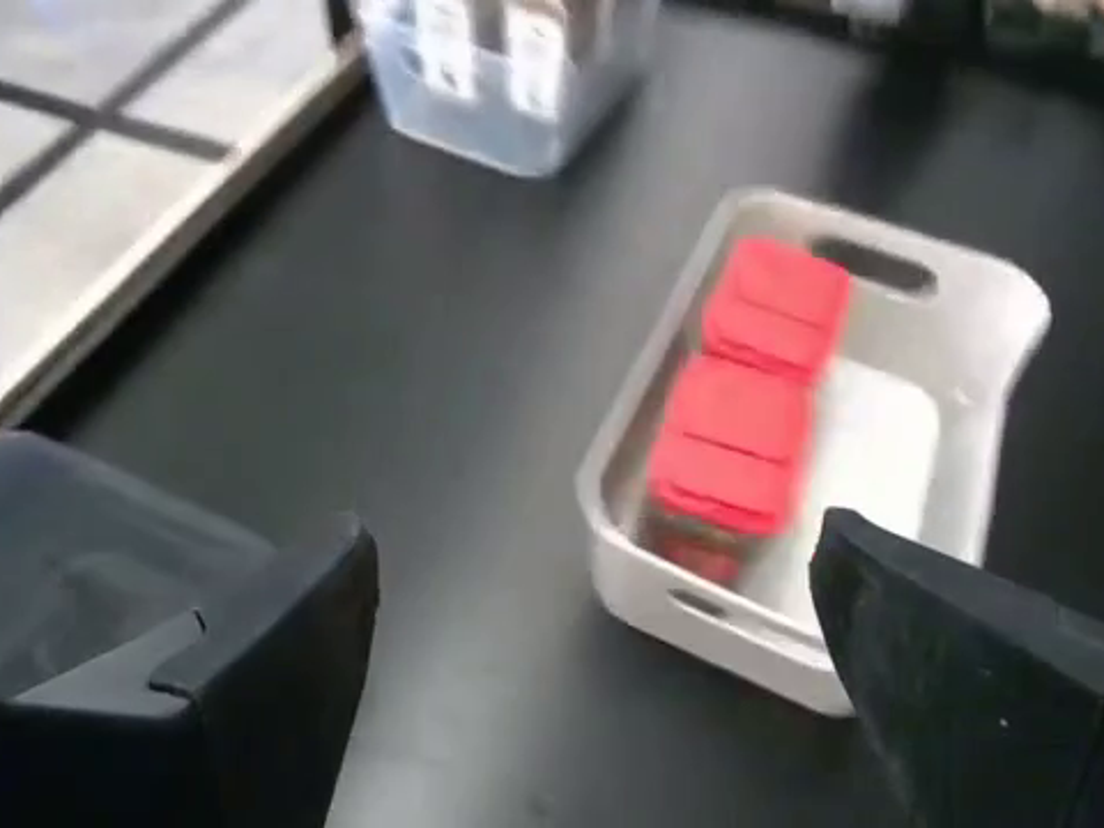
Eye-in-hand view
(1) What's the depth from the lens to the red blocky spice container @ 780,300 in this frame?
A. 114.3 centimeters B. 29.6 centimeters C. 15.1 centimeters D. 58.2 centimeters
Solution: B
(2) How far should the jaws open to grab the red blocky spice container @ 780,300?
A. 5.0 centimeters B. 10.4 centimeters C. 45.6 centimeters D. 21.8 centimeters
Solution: A
